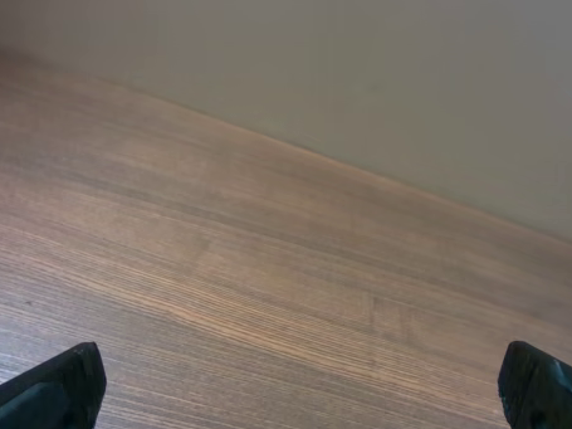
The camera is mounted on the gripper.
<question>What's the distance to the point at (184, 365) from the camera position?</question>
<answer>27.6 cm</answer>
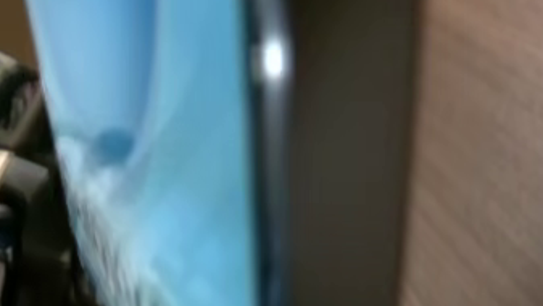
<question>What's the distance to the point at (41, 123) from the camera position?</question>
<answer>193.8 cm</answer>
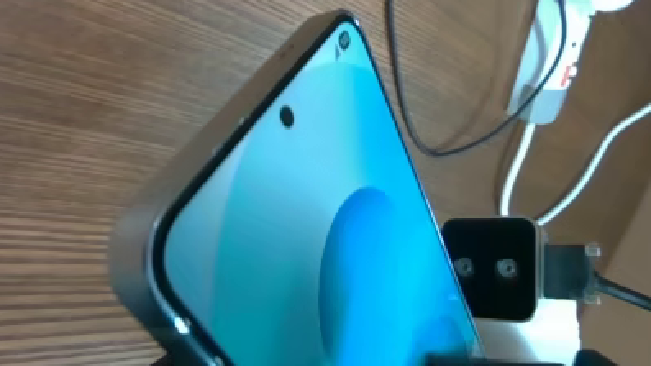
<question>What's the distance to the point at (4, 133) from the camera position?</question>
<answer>24.0 cm</answer>
